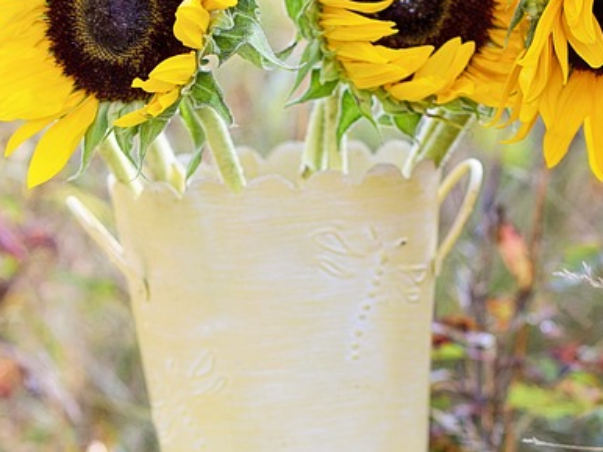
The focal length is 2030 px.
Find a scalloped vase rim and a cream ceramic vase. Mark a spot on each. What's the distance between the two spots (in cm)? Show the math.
Scalloped vase rim: pixel (288, 172), depth ≈ 95.9 cm
Cream ceramic vase: pixel (294, 399), depth ≈ 96.2 cm
Offset across the image ≈ 10.7 cm
Depth offset = 96.2 - 95.9 = 0.3 cm
Total distance = sqrt(offset across the image^2 + depth offset^2) = sqrt(10.7^2 + 0.3^2) = 10.7 cm
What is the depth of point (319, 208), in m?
0.942
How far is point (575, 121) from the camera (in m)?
0.873
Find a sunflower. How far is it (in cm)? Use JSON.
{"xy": [89, 14], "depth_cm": 85.2}
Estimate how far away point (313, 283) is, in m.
0.949
